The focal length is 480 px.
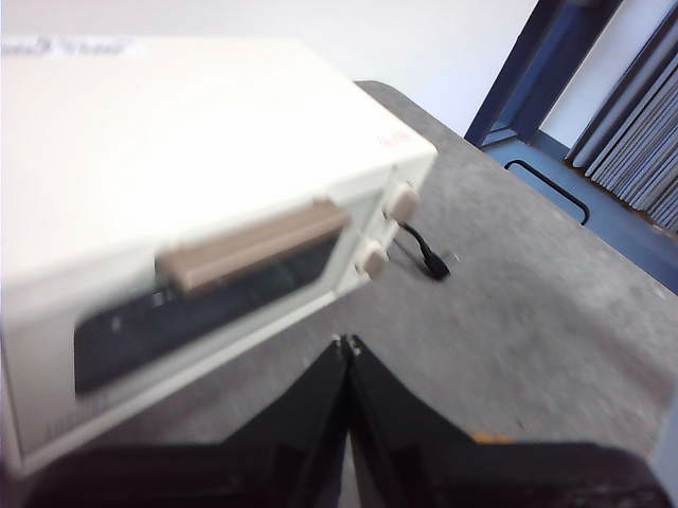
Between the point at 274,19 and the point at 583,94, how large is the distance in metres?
3.146

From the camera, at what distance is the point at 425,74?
4.267ft

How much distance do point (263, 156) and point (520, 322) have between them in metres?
0.451

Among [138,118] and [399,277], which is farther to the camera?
[399,277]

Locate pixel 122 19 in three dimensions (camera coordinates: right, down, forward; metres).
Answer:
(-0.301, -0.316, 0.648)

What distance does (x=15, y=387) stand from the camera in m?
0.256

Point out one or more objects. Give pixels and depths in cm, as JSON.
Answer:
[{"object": "oven", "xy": [158, 159], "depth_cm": 29.5}]

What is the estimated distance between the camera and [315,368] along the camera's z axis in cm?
10.9

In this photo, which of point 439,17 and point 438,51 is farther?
point 438,51

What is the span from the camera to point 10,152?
0.256 m

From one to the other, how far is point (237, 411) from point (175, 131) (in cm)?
24.1

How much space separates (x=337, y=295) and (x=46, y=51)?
33.0 cm

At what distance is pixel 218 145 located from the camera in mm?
328

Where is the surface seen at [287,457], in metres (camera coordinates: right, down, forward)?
(-0.008, 0.027, 0.063)

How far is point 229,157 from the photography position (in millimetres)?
322

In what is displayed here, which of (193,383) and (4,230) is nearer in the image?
(4,230)

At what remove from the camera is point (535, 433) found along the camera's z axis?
20.17 inches

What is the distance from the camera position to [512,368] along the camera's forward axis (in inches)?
22.52
